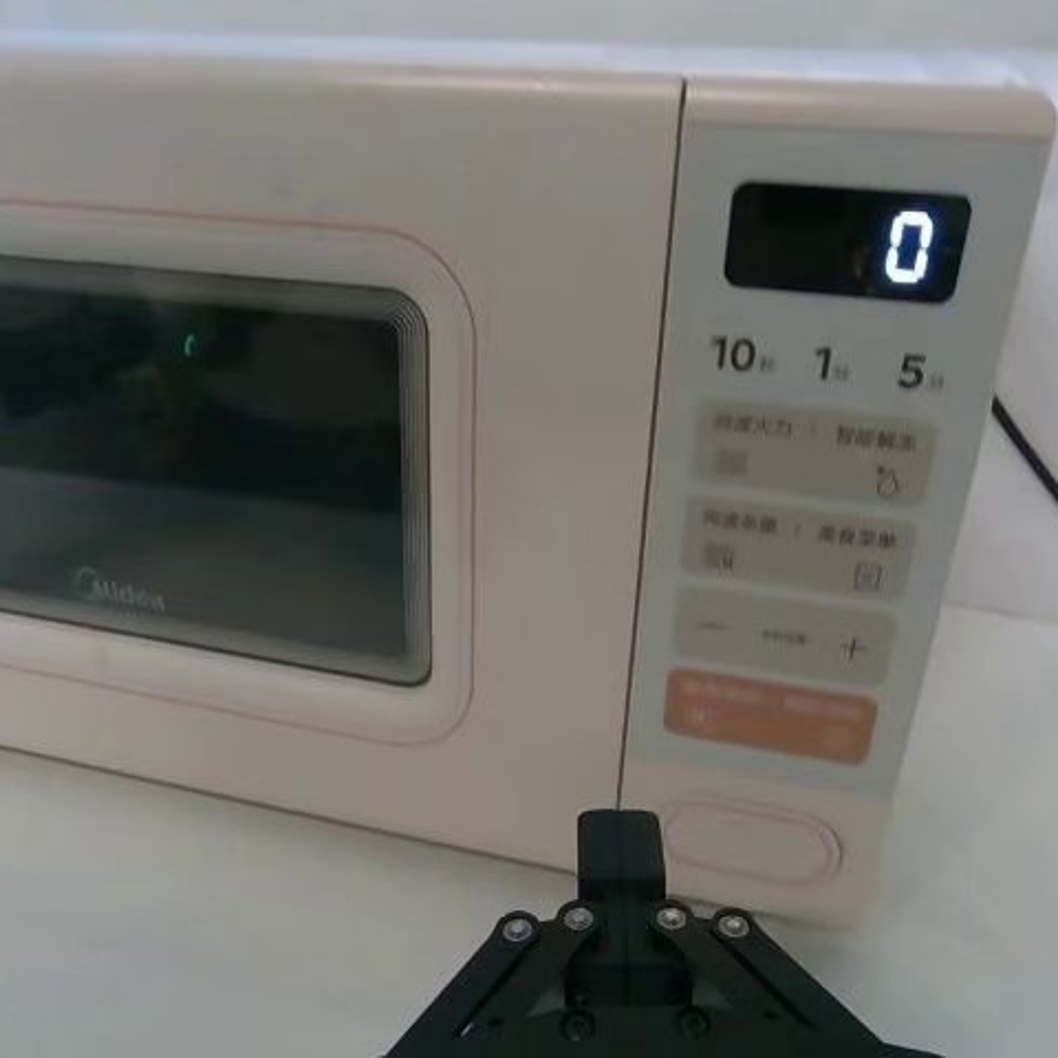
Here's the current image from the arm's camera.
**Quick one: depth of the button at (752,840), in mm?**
269 millimetres.

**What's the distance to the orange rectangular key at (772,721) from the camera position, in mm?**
251 millimetres.

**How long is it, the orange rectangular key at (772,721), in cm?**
5.9 centimetres.

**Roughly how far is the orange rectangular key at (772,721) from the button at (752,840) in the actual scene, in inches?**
1.7 inches.

